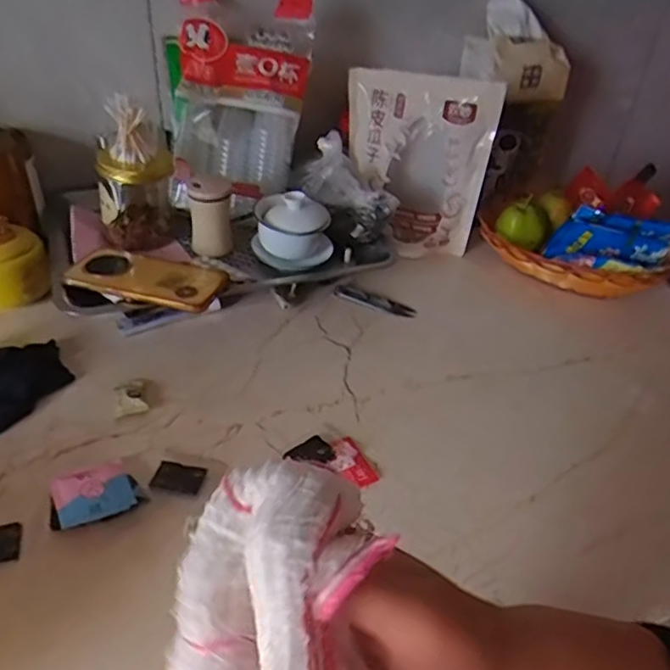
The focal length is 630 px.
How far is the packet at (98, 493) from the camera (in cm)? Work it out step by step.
Endpoints: (50, 521), (146, 495)
True span ≈ 8.2 cm
Apparent span = √((146 − 50)² + (521 − 495)²) = 99 px
Distance from the camera = focal length × true span / apparent span = 630 × 8.2 / 99 = 52.2 cm
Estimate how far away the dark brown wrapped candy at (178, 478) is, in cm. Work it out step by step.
Endpoints: (154, 474), (203, 483)
True span ≈ 4.3 cm
Apparent span = √((203 − 154)² + (483 − 474)²) = 50 px
Distance from the camera = focal length × true span / apparent span = 630 × 4.3 / 50 = 54.2 cm
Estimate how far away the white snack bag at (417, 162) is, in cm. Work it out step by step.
Endpoints: (422, 73), (422, 256)
True span ≈ 24.2 cm
Apparent span = 256 − 73 = 183 px
Distance from the camera = focal length × true span / apparent span = 630 × 24.2 / 183 = 83.3 cm
